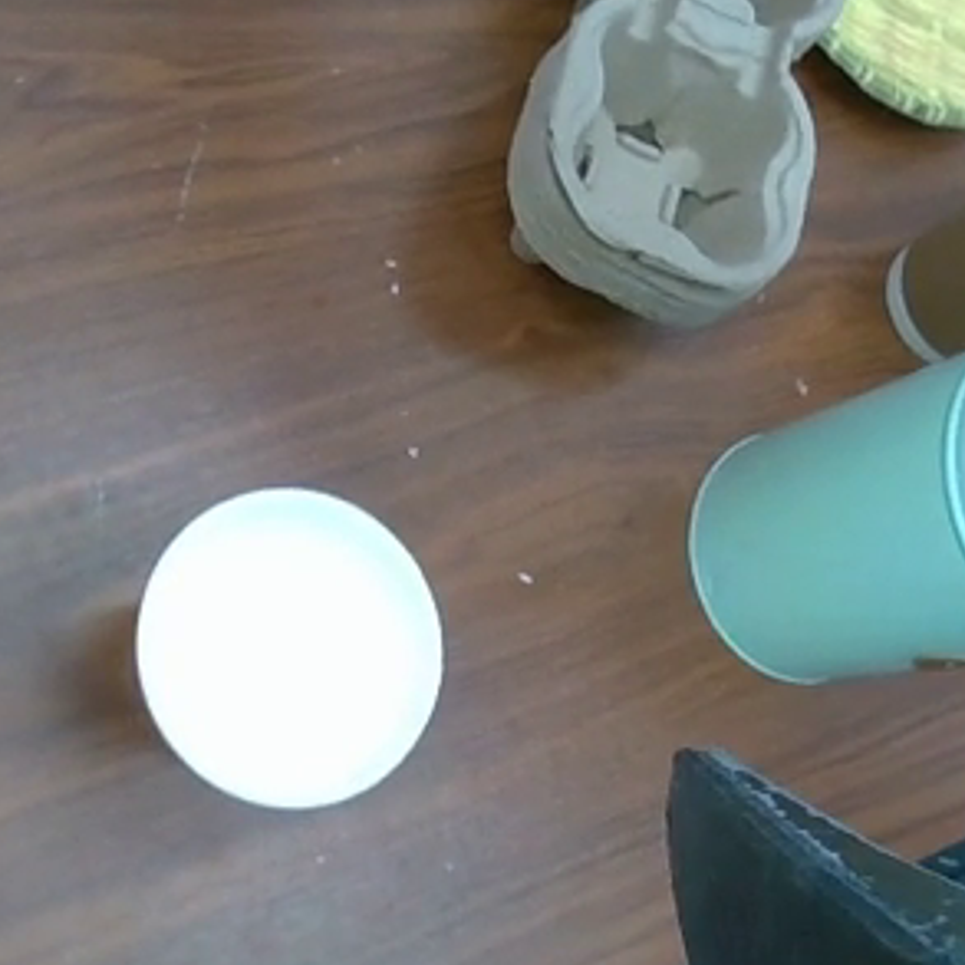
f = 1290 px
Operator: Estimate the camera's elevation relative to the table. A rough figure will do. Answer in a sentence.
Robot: The lens's height over the table is 43 centimetres.
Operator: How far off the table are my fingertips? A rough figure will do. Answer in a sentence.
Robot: The fingertips are 29 centimetres off the table.
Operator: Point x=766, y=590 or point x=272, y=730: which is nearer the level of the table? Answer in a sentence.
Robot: The one that's lower is point x=766, y=590.
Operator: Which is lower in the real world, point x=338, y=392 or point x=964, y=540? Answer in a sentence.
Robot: The one that's lower is point x=338, y=392.
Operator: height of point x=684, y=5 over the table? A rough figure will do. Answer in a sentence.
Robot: Point x=684, y=5 is 8 centimetres above the table.
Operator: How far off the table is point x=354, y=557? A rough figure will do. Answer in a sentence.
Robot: Point x=354, y=557 is 9 centimetres above the table.
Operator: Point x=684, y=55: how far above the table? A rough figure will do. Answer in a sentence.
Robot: Relative to the table, the height of point x=684, y=55 is 7 centimetres.
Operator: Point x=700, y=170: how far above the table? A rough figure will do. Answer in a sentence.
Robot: Relative to the table, the height of point x=700, y=170 is 4 centimetres.
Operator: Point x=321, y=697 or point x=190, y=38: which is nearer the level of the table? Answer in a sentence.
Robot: Of point x=321, y=697 and point x=190, y=38, point x=190, y=38 is lower.
